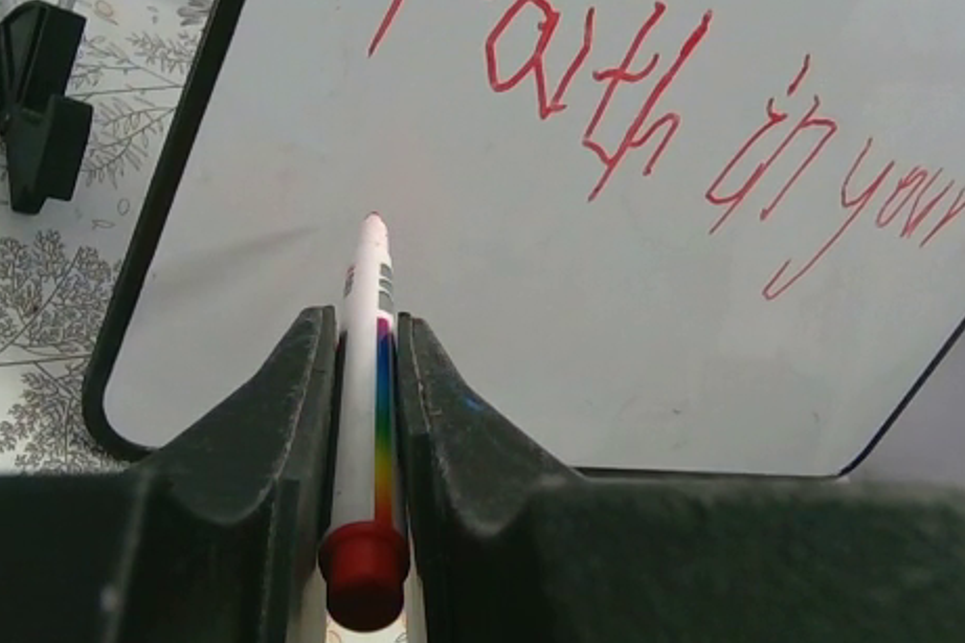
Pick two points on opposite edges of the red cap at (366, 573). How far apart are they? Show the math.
Actual span: about 1.1 cm
Edge pixels: (358, 524), (376, 630)
Span in the image = sqrt((376 - 358)^2 + (630 - 524)^2) = 108 px
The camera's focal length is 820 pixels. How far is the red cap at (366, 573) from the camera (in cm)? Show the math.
Depth = focal length * actual span / span in the image = 820 * 1.1 / 108 = 8.4 cm
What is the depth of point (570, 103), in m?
0.256
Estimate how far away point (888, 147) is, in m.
0.327
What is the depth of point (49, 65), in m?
0.259
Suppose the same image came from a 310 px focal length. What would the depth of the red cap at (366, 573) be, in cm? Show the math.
Depth = focal length * actual span / span in the image = 310 * 1.1 / 108 = 3.2 cm
